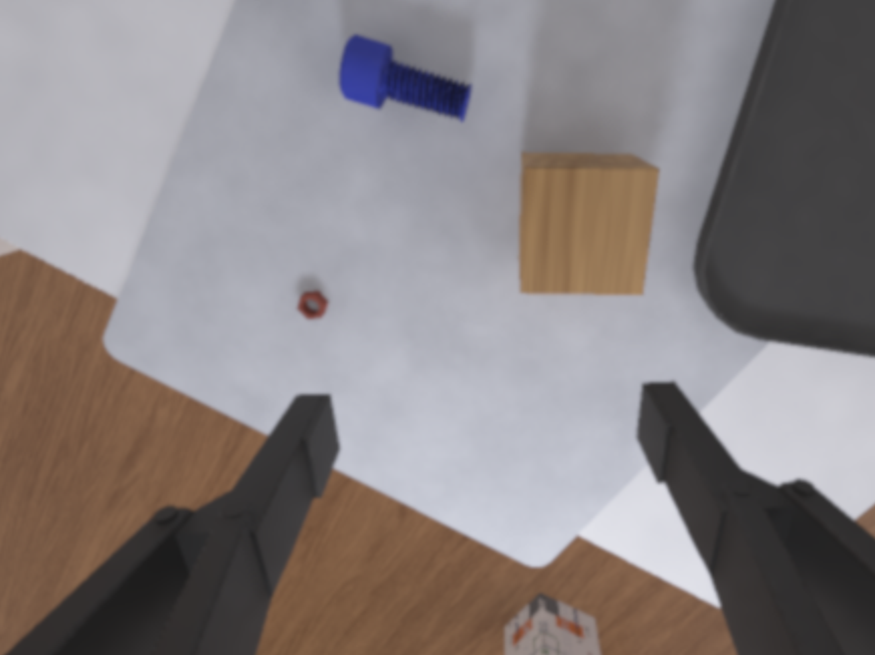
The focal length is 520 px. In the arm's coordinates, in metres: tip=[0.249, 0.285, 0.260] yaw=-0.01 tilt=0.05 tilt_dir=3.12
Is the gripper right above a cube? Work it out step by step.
Cube: pixel (586, 224)
Spot straight below the gripper: (498, 264)
Error right in the picture ≈ 0.045 m
Error up in the picture ≈ 0.040 m
Picture right, in the arm's axes = (cos(yaw), sin(yaw)) = (cos(-0.01), sin(-0.01)) = (1.000, -0.010)
Picture up, in the arm's axes = (-sin(yaw), cos(yaw)) = (0.010, 1.000)
Move = error right × picture right + error up × picture up = 0.045 × (1.000, -0.010) + 0.040 × (0.010, 1.000) = (0.045, 0.040) m
Goal = tip + move = (0.249, 0.285) + (0.045, 0.040) = (0.294, 0.325) m
Length of the move = √(0.045² + 0.040²) = 0.060 m
Lined up (within 0.02 m)? 0.060 ≥ 0.02, so no
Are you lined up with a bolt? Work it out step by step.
Bolt: pixel (395, 81)
Spot straight below the gripper: (498, 264)
Error right in the picture ≈ -0.049 m
Error up in the picture ≈ 0.104 m
Picture right, in the arm's axes = (cos(yaw), sin(yaw)) = (cos(-0.01), sin(-0.01)) = (1.000, -0.010)
Picture up, in the arm's axes = (-sin(yaw), cos(yaw)) = (0.010, 1.000)
Move = error right × picture right + error up × picture up = -0.049 × (1.000, -0.010) + 0.104 × (0.010, 1.000) = (-0.048, 0.104) m
Goal = tip + move = (0.249, 0.285) + (-0.048, 0.104) = (0.201, 0.389) m
Length of the move = √((-0.048)² + 0.104²) = 0.115 m
Lined up (within 0.02 m)? 0.115 ≥ 0.02, so no
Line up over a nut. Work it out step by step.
Nut: pixel (308, 310)
Spot straight below the gripper: (498, 264)
Error right in the picture ≈ -0.122 m
Error up in the picture ≈ -0.027 m
Picture right, in the arm's axes = (cos(yaw), sin(yaw)) = (cos(-0.01), sin(-0.01)) = (1.000, -0.010)
Picture up, in the arm's axes = (-sin(yaw), cos(yaw)) = (0.010, 1.000)
Move = error right × picture right + error up × picture up = -0.122 × (1.000, -0.010) + (-0.027) × (0.010, 1.000) = (-0.122, -0.026) m
Goal = tip + move = (0.249, 0.285) + (-0.122, -0.026) = (0.127, 0.259) m
Length of the move = √((-0.122)² + (-0.026)²) = 0.125 m
Lined up to begin with (within 0.02 m)? 0.125 ≥ 0.02, so no
